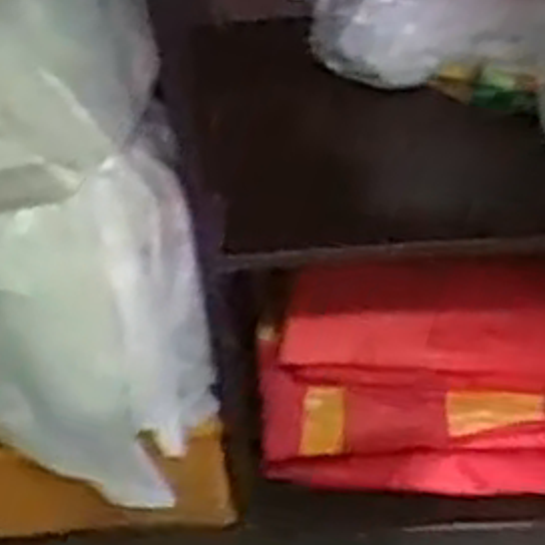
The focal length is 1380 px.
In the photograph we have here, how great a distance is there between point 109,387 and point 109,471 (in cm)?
7.8

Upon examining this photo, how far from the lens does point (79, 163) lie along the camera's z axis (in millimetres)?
1029

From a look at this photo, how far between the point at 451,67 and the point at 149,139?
0.252 meters

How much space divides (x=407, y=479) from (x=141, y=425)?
289 mm

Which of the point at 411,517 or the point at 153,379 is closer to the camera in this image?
the point at 153,379

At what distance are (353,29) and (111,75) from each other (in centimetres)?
19.5

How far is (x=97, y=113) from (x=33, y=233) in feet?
0.350

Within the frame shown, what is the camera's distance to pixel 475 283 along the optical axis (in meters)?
1.277

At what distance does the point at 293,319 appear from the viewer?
4.108 ft

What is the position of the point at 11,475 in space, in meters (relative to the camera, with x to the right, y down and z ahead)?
(-0.234, 0.181, 1.243)

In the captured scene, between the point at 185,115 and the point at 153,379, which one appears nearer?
the point at 153,379

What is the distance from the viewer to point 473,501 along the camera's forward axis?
1.347 meters

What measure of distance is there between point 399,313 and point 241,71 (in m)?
0.290

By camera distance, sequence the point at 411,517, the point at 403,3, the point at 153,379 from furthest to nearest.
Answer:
the point at 411,517 → the point at 153,379 → the point at 403,3

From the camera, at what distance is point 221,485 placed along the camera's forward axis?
4.207ft

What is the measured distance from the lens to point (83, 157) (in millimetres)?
1030

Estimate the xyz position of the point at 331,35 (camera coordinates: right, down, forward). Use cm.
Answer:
(4.8, -19.1, 110.3)

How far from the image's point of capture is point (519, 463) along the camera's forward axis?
1322 millimetres

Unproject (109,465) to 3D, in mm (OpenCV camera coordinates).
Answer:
(-139, 164, 1187)

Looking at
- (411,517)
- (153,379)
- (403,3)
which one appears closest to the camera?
(403,3)

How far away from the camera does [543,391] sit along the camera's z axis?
127.2cm

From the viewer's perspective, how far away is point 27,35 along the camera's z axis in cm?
96.6
